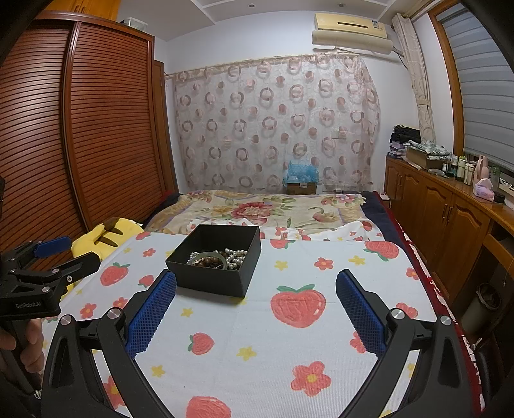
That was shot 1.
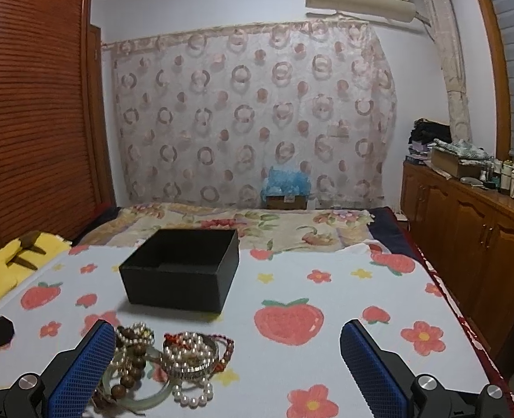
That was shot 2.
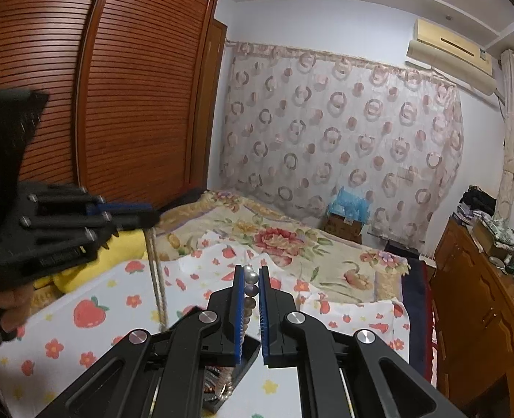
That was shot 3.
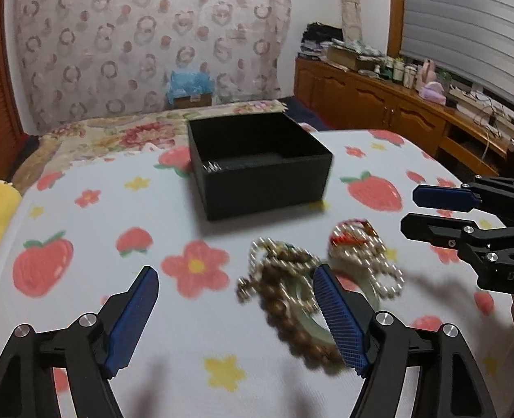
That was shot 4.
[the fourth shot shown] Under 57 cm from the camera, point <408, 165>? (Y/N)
Y
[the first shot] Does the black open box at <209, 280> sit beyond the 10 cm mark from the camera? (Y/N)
Y
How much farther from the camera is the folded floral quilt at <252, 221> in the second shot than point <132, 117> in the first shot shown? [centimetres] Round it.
42 cm
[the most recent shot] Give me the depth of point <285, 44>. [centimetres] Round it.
190 cm
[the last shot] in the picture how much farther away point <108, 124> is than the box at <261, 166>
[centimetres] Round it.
89 cm
